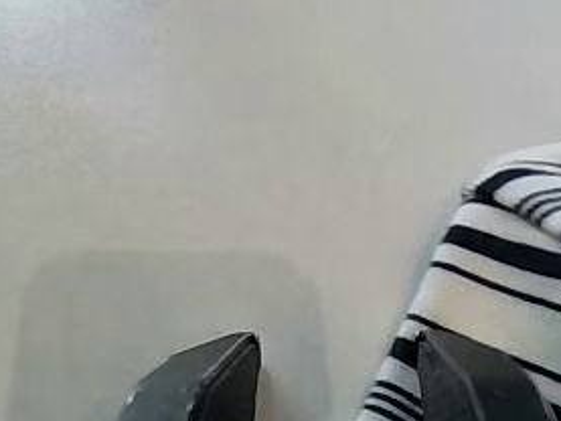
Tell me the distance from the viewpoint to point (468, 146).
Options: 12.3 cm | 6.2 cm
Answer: 12.3 cm
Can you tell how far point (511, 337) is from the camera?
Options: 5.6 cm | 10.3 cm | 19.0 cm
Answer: 10.3 cm
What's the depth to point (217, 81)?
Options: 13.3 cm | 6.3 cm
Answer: 13.3 cm
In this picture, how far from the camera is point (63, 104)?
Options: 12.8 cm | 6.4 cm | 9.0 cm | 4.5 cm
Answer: 12.8 cm
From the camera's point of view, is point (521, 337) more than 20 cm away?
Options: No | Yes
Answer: No
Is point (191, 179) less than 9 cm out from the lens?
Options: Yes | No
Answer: No
